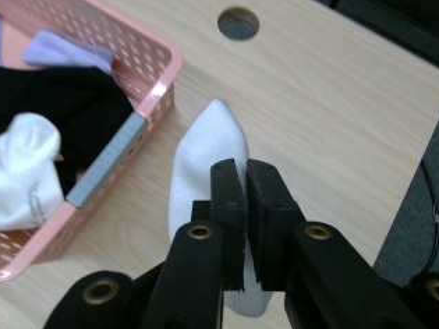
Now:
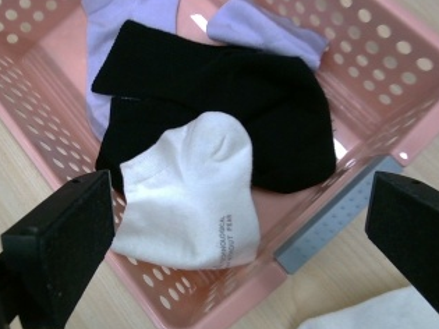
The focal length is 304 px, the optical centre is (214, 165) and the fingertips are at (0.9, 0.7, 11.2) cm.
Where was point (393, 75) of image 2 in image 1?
[156, 66]
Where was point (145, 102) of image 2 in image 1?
out of view
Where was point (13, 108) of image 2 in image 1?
out of view
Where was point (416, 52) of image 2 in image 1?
[151, 47]
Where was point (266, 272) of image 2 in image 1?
[61, 210]
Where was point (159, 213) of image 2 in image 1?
out of view
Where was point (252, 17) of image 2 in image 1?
[56, 43]
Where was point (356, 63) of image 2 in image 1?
[136, 63]
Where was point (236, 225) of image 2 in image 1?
[41, 187]
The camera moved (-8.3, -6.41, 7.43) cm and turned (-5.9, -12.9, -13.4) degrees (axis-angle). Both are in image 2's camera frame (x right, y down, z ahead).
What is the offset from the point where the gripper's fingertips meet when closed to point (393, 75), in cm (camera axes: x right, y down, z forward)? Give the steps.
Same point in image 1: (156, 66)
Lens distortion: small
Without the rotation = (156, 66) rotated by (5.9, 12.9, 13.4) degrees = (253, 28)
Shift in x = 253 − 393 = -140 px
Pixels from centre = 253 − 214 = 39 px
Depth = (focal length × move right − pixels from centre × move ahead) / shift = (304 × (-8.3) − 39 × 7.43) / (-140) = (-2523.2 − 289.77) / (-140) = -2812.97 / (-140) = 20.1 cm
Right of the camera ≈ 12.0 cm
Down from the camera ≈ -6.0 cm
From the fingertips = (right, down, depth) − fingertips = (12.0, -6.0, 20.1) − (0.9, 0.7, 11.2) = (11.1, -6.7, 8.9) cm
Between the fingers? no
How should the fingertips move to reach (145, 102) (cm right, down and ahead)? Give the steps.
Same point in image 1: out of view, so can't triangulate
Depth by eye ≈ 23.2 cm
Right of the camera = (x − centre x) × depth / focal length = (145 − 214) × 23.2 / 304 = -5.3 cm
Down from the camera = (y − centre y) × depth / focal length = (102 − 165) × 23.2 / 304 = -4.8 cm
From the fingertips = (right, down, depth) − fingertips = (-5.3, -4.8, 23.2) − (0.9, 0.7, 11.2) = (-6.2, -5.5, 12.0) cm
Between the fingers? no
